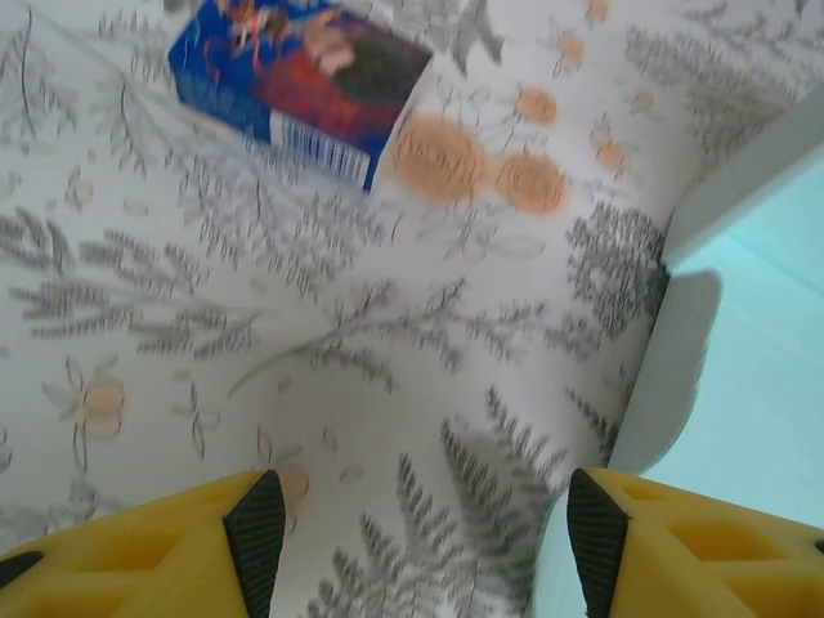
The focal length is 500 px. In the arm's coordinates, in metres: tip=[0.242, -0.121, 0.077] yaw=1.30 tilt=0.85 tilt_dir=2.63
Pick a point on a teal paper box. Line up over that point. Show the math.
Teal paper box: pixel (760, 374)
Spot straight below the gripper: (371, 496)
Gap right in the image ≈ 0.155 m
Gap up in the image ≈ 0.043 m
Image right, in the arm's axes = (cos(yaw), sin(yaw)) = (cos(1.30), sin(1.30)) = (0.267, 0.964)
Image up, in the arm's axes = (-sin(yaw), cos(yaw)) = (-0.964, 0.267)
Move = gap right × image right + gap up × image up = 0.155 × (0.267, 0.964) + 0.043 × (-0.964, 0.267) = (0.000, 0.161) m
Target = tip + move = (0.242, -0.121) + (0.000, 0.161) = (0.242, 0.040) m
Length of the move = √(0.000² + 0.161²) = 0.161 m
Lined up to begin with (within 0.02 m)? 0.161 ≥ 0.02, so no
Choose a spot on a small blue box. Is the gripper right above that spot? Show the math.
Small blue box: pixel (303, 90)
Spot straight below the gripper: (371, 496)
Gap right in the image ≈ -0.030 m
Gap up in the image ≈ 0.122 m
Image right, in the arm's axes = (cos(yaw), sin(yaw)) = (cos(1.30), sin(1.30)) = (0.267, 0.964)
Image up, in the arm's axes = (-sin(yaw), cos(yaw)) = (-0.964, 0.267)
Move = gap right × image right + gap up × image up = -0.030 × (0.267, 0.964) + 0.122 × (-0.964, 0.267) = (-0.126, 0.004) m
Target = tip + move = (0.242, -0.121) + (-0.126, 0.004) = (0.116, -0.117) m
Length of the move = √((-0.126)² + 0.004²) = 0.126 m
Lined up (within 0.02 m)? 0.126 ≥ 0.02, so no
